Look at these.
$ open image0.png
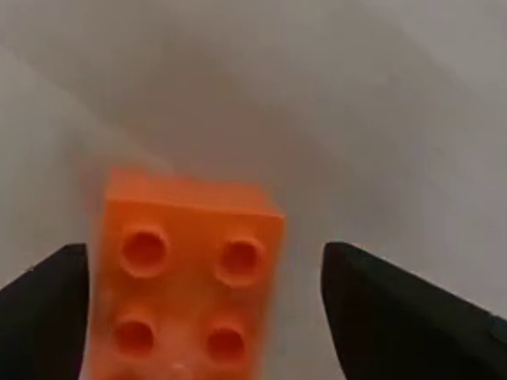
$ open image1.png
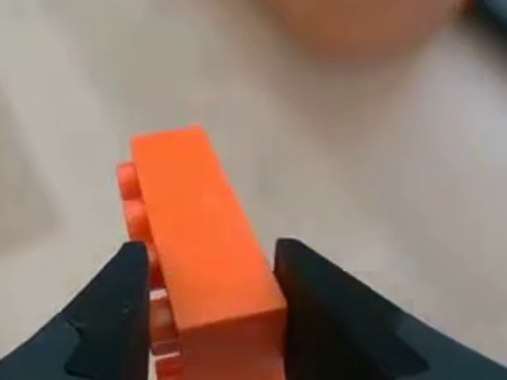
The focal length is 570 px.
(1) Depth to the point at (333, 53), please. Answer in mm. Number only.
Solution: 351
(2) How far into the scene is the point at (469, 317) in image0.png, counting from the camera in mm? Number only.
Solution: 80
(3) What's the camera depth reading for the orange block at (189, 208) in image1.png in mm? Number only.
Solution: 112
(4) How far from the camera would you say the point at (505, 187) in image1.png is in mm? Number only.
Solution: 335
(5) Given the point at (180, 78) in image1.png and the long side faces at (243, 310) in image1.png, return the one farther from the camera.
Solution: point at (180, 78) in image1.png
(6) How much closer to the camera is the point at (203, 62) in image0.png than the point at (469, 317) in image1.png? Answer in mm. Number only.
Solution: 179
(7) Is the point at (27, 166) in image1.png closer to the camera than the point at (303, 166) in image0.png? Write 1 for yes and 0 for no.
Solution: 0
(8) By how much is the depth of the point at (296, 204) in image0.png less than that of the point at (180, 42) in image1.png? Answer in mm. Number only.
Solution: 214
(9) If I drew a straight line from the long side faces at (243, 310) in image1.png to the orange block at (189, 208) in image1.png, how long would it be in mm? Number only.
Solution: 28
